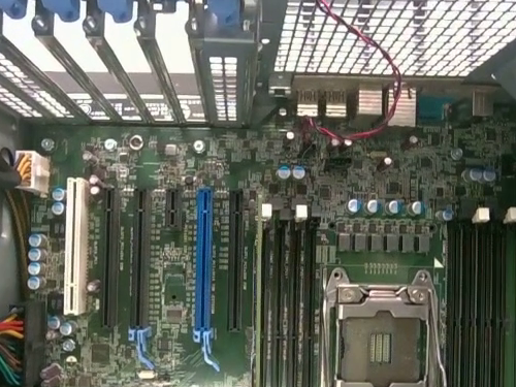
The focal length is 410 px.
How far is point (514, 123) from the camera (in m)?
0.27
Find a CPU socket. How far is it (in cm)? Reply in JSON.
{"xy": [380, 327], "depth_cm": 26.2}
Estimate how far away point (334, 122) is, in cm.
26.1
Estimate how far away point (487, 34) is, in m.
0.19
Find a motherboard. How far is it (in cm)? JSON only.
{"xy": [332, 273], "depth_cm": 26.5}
